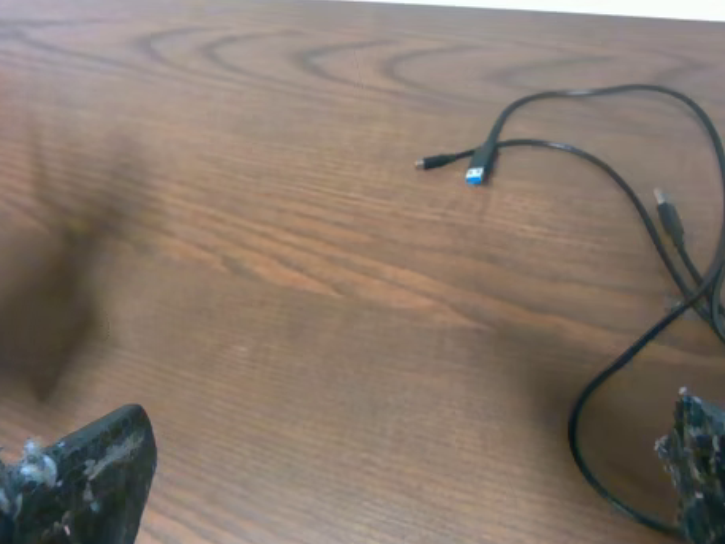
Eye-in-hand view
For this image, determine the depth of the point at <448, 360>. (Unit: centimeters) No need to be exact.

32 centimeters.

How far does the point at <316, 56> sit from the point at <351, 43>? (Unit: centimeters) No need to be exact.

4 centimeters.

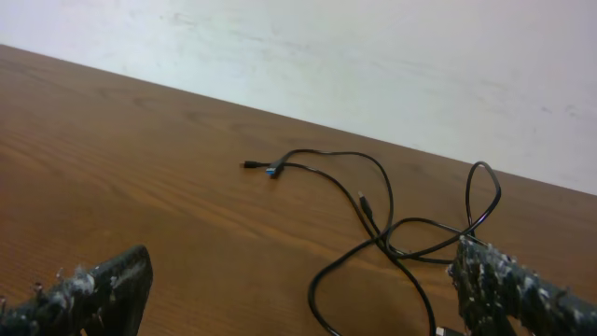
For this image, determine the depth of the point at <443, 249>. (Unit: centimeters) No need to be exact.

36 centimeters.

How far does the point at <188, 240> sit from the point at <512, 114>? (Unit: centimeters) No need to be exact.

52 centimeters.

